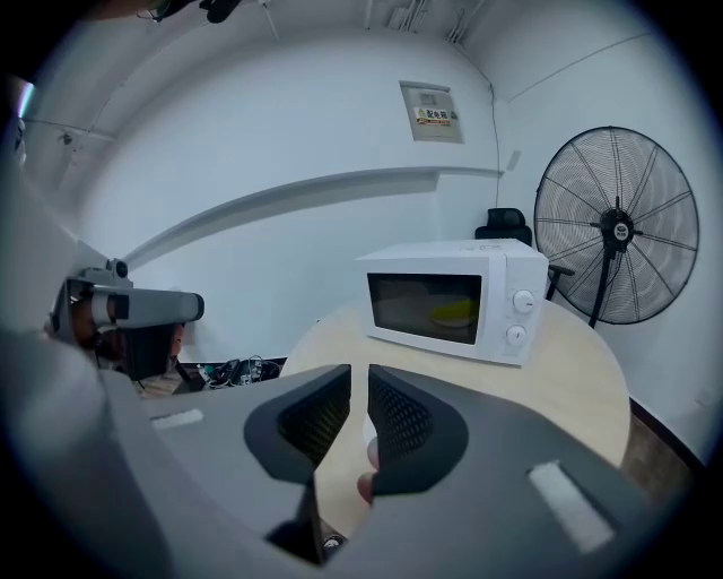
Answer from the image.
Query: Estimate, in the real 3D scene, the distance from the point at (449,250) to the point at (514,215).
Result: 1275 millimeters
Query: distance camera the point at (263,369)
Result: 1312 millimeters
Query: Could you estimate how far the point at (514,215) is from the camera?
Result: 1015 millimeters
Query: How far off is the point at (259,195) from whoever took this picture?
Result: 1035 millimeters
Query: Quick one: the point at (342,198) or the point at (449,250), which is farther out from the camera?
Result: the point at (342,198)
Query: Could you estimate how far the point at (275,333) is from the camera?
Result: 1413 millimeters
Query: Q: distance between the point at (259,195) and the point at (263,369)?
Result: 1432 millimeters
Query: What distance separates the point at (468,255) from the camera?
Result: 291 millimeters
